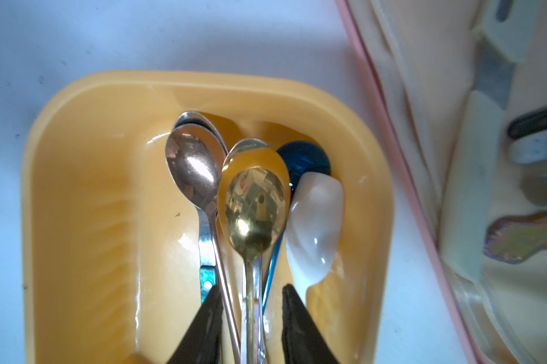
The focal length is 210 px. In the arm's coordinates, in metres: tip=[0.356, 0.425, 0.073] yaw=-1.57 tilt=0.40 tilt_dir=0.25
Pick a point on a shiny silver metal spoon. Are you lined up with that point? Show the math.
Shiny silver metal spoon: pixel (196, 171)
Where the gripper would land: (256, 246)
Error right in the image ≈ -0.032 m
Error up in the image ≈ 0.051 m
Image right, in the arm's axes = (cos(yaw), sin(yaw)) = (cos(-1.57), sin(-1.57)) = (0.001, -1.000)
Image up, in the arm's axes = (-sin(yaw), cos(yaw)) = (1.000, 0.001)
Move = error right × image right + error up × image up = -0.032 × (0.001, -1.000) + 0.051 × (1.000, 0.001) = (0.051, 0.032) m
Goal = tip + move = (0.356, 0.425) + (0.051, 0.032) = (0.407, 0.457) m
Length of the move = √(0.051² + 0.032²) = 0.060 m
Lined up (within 0.02 m)? 0.060 ≥ 0.02, so no
